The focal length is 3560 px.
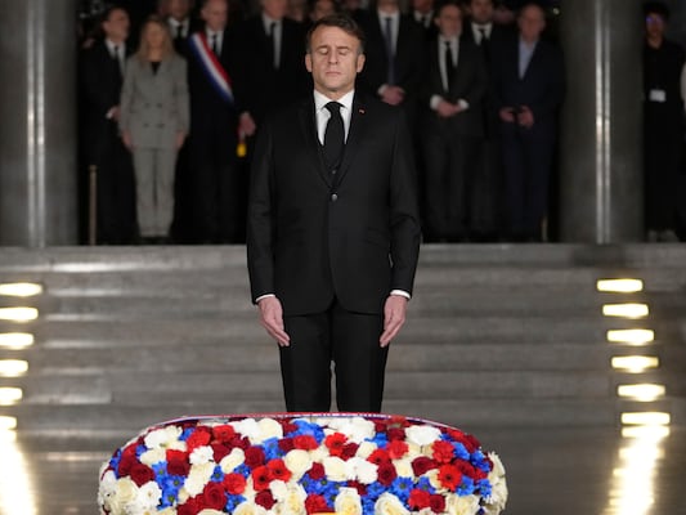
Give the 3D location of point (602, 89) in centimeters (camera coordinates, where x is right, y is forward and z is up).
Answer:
(213, 2922, 138)

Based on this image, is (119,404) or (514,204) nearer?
(119,404)

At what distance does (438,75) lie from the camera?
27.9 m

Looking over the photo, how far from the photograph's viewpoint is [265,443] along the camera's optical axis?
994cm

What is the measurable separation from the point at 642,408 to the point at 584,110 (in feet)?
24.6

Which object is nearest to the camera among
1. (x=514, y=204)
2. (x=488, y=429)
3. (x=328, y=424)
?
(x=328, y=424)

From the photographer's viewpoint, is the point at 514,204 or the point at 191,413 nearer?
the point at 191,413

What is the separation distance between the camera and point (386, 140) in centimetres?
1152

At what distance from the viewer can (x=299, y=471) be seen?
9836mm

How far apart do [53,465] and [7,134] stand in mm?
11414

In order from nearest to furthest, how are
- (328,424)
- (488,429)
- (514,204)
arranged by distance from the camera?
(328,424), (488,429), (514,204)

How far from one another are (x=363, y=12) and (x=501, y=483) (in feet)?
59.8

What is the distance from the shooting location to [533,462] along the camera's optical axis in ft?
57.9

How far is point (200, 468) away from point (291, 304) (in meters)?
1.62

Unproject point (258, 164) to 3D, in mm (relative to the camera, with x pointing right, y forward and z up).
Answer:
(-278, 11633, 305)

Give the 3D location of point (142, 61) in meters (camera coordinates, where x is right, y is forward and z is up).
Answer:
(-1.58, 28.00, 1.54)

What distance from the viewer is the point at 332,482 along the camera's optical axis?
9875 millimetres

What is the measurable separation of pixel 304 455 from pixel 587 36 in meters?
19.8

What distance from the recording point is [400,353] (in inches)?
897

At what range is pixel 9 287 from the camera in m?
24.8

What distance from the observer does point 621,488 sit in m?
15.5

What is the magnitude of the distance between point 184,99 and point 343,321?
55.0ft

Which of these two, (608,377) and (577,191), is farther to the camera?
(577,191)
